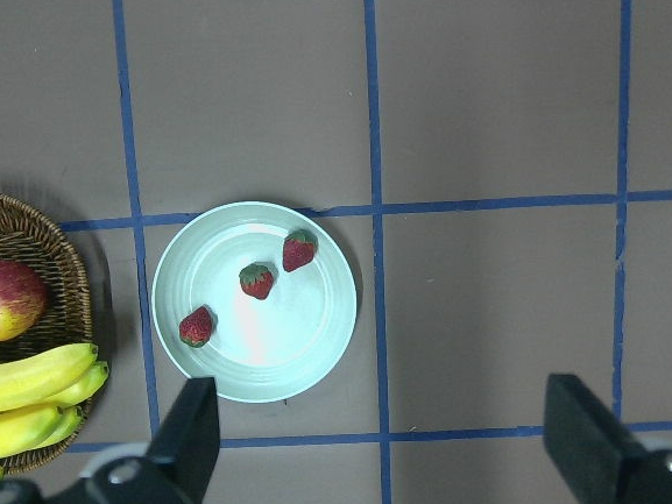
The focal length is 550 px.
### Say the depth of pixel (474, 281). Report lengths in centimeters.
54.1 centimeters, roughly.

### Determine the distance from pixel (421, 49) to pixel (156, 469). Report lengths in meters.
0.485 meters or so.

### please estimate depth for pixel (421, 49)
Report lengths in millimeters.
Close to 514 millimeters.

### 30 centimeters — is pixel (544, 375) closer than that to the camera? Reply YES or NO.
NO

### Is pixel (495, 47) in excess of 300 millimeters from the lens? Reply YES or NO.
YES

